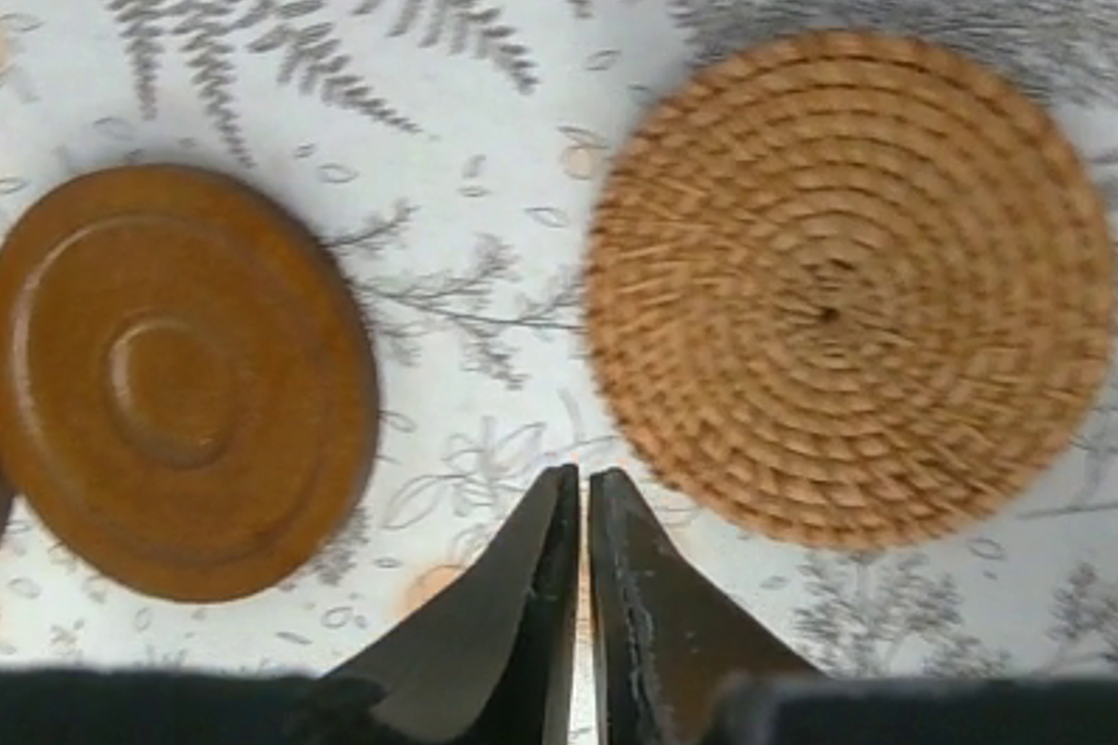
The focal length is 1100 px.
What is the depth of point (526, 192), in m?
0.241
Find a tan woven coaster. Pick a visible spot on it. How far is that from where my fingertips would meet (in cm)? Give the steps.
Where the fingertips would meet: pixel (583, 490), depth ≈ 14.9 cm
Tan woven coaster: pixel (849, 276), depth ≈ 22.2 cm
Ahead = object depth − fingertip depth = 22.2 − 14.9 = 7.3 cm
Right of the fingertips ≈ 5.3 cm
Down from the fingertips ≈ -3.4 cm
Total distance = √(ahead² + right² + down²) = √(7.3² + 5.3² + (-3.4)²) = 9.6 cm
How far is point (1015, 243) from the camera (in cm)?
21.2
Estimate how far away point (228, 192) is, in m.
0.250
